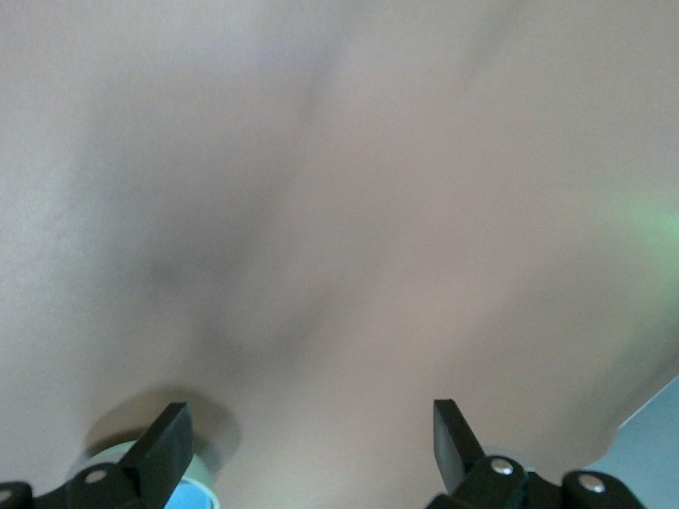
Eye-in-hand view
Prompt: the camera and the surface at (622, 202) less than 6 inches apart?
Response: Nope

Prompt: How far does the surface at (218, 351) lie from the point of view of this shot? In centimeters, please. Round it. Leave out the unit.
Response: 34

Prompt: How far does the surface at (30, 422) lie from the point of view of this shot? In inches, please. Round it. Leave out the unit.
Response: 13

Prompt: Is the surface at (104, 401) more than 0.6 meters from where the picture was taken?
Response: Nope

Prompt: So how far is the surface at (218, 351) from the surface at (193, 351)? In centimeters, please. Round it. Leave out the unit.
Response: 2

